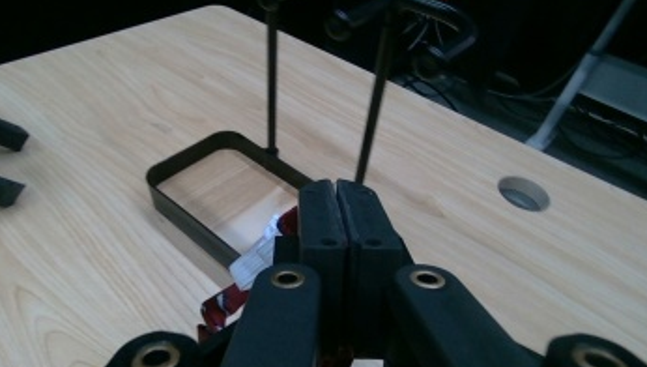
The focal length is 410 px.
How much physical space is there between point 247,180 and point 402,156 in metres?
0.166

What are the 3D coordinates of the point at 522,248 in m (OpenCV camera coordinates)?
(0.169, 0.055, 0.353)

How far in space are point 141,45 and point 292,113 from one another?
0.805 feet

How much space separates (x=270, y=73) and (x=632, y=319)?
1.076ft

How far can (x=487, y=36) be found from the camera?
154.9 cm

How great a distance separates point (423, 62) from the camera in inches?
6.44

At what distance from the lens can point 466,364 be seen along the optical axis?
53mm

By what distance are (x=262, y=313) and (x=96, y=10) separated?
1286 millimetres

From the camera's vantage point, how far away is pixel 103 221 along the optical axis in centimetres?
31.6

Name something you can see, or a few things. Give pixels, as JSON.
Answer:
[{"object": "tie", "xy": [266, 248]}]

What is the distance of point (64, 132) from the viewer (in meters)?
0.391

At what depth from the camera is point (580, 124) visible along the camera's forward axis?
1.794m

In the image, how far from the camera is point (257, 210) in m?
0.332

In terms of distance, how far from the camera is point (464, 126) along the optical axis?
1.583 ft

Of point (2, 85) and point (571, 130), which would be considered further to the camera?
point (571, 130)

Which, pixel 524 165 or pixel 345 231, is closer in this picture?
pixel 345 231

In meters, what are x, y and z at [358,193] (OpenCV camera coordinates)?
(0.009, 0.003, 0.105)

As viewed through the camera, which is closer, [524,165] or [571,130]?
[524,165]
